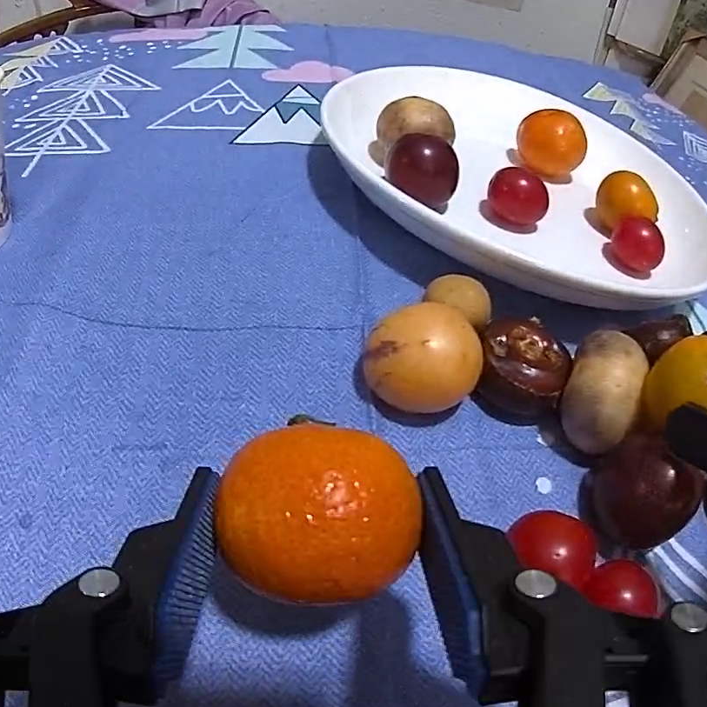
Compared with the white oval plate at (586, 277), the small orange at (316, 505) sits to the left in the photo.
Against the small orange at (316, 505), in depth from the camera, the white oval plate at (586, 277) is farther.
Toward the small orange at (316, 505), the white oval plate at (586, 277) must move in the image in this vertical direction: down.
